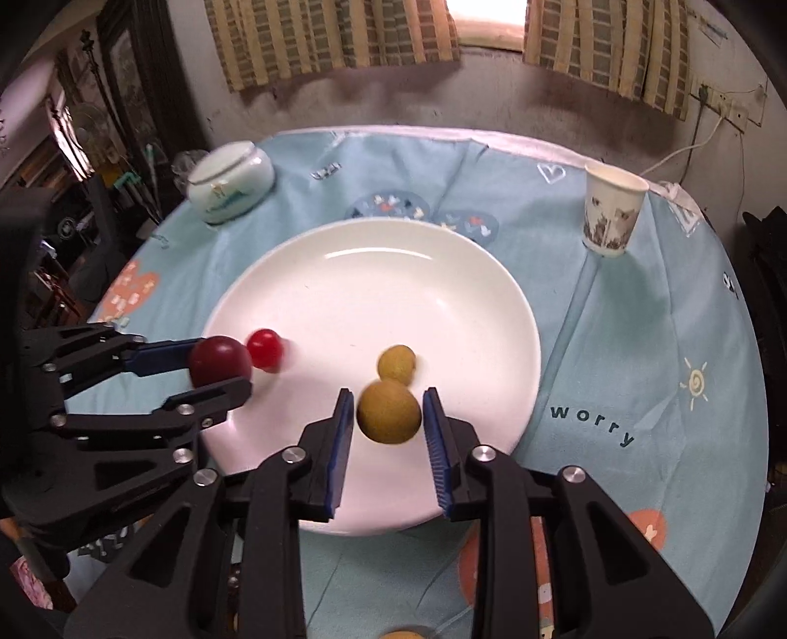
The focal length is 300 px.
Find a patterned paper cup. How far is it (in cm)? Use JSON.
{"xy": [616, 191], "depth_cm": 19.7}
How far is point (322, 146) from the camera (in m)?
0.464
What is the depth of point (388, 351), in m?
0.200
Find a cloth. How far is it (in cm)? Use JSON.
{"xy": [640, 356], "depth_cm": 18.5}
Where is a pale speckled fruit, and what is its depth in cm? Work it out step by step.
Pixel: (389, 411)
Edges: (389, 379), (389, 443)
Apparent size = 443 - 379 = 64 px
Physical size ≈ 2.5 cm
Depth = focal length × physical size / apparent size = 300 × 2.5 / 64 = 11.7 cm
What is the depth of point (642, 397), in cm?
16.7
